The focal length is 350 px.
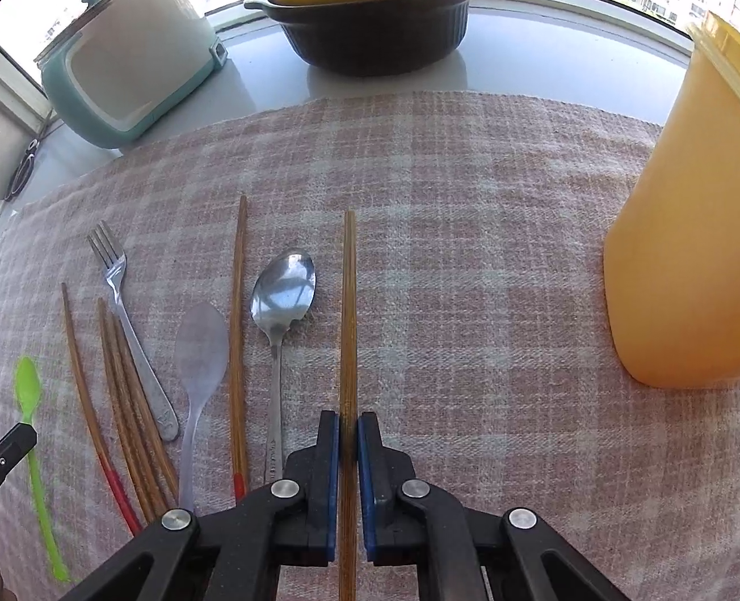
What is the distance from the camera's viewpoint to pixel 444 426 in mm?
143

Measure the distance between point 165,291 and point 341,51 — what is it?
0.676 ft

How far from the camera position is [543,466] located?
129 millimetres

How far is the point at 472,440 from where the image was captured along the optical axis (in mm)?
139

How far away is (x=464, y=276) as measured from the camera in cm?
16.5

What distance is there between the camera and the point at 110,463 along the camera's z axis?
15.4 centimetres

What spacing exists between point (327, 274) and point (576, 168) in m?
0.17

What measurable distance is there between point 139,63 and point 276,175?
194 mm

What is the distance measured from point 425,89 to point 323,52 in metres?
0.08

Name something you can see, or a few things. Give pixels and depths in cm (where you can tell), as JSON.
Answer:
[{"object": "metal spoon", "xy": [282, 292], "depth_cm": 17.5}, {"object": "teal-white cooker", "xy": [129, 66], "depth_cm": 19.9}, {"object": "wooden chopstick", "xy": [349, 298]}]

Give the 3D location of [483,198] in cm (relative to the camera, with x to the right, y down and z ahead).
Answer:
(6.2, -5.6, 17.8)

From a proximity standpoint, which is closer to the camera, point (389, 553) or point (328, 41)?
point (389, 553)

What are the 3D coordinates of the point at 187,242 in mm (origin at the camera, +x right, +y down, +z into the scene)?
(-115, -39, 200)

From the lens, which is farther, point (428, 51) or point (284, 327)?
point (428, 51)

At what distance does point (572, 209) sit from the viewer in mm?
169

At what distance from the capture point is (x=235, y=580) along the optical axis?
0.144 feet

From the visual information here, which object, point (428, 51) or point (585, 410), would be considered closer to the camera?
point (585, 410)

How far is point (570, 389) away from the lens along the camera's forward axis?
0.456 ft
